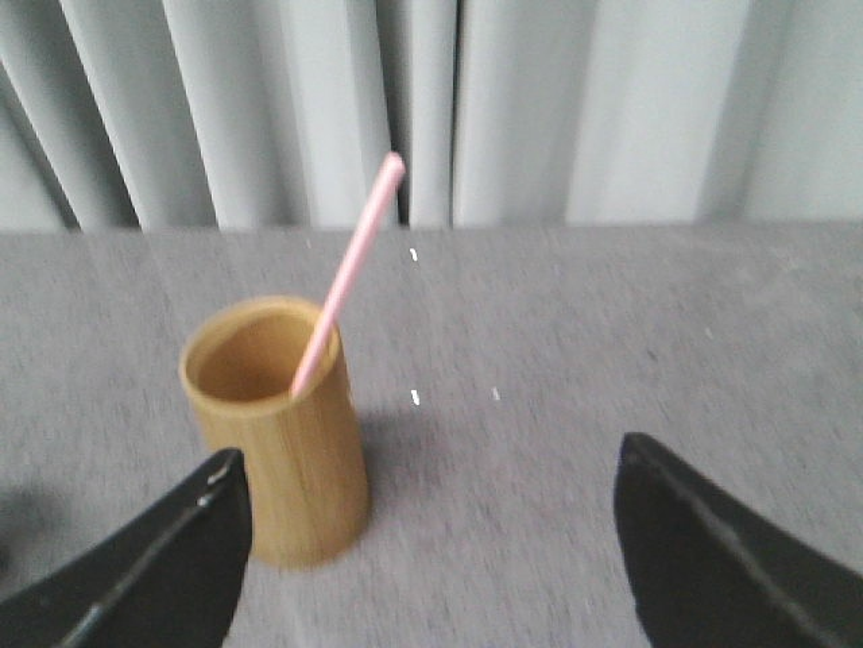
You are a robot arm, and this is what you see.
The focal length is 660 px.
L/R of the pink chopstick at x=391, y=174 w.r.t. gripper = left
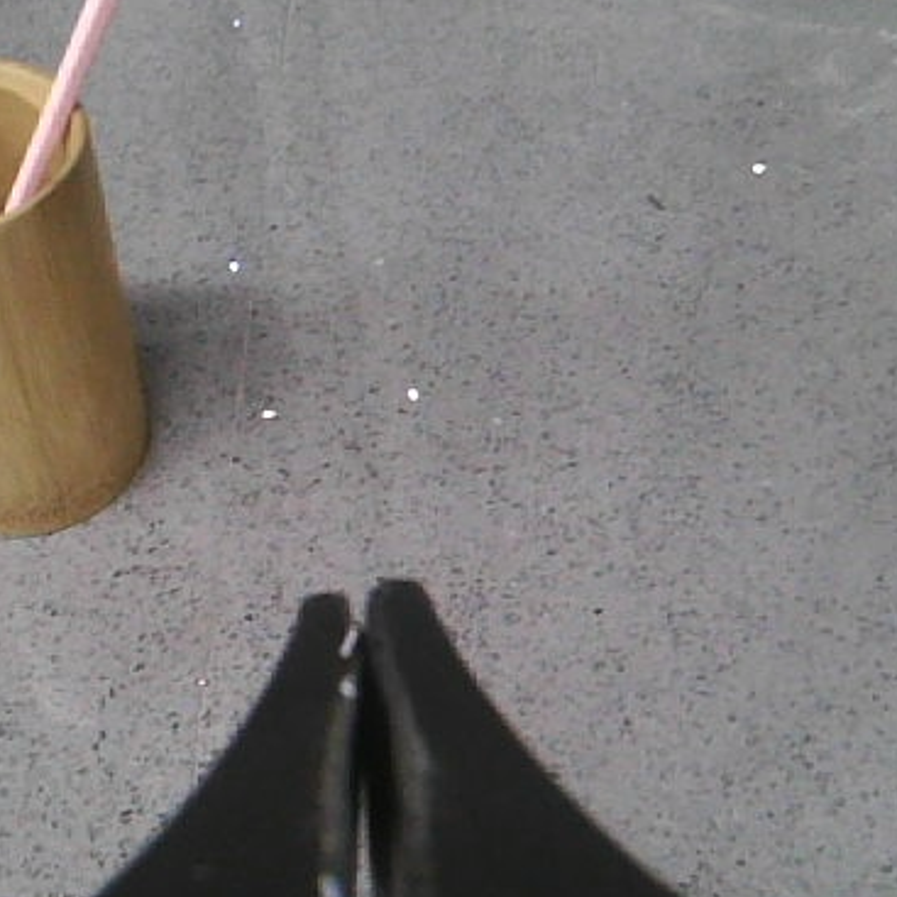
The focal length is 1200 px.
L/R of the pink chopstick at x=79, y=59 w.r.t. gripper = left
